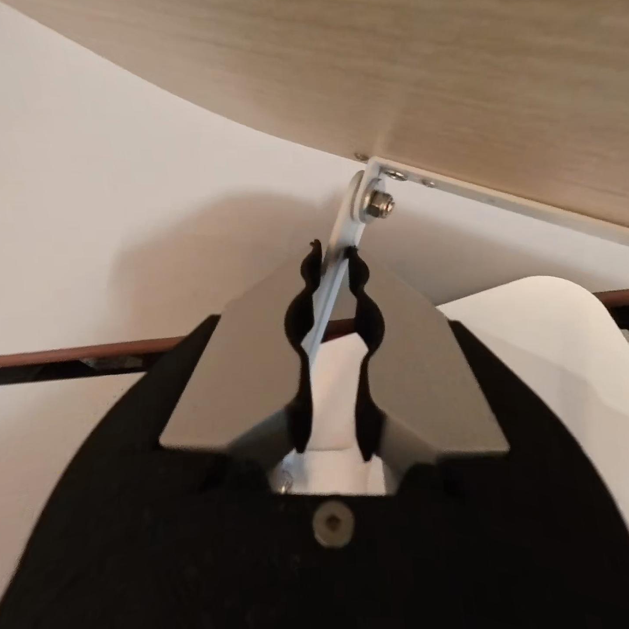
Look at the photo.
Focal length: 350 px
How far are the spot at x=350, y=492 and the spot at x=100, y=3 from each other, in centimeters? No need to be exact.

21 cm

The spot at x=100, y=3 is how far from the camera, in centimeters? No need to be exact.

8 cm

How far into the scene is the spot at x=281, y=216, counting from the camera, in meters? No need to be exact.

0.25 m

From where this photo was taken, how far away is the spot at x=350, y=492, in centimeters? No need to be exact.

18 cm

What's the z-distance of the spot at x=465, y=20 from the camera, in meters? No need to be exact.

0.05 m

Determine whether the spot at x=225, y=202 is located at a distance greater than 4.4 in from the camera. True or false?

True

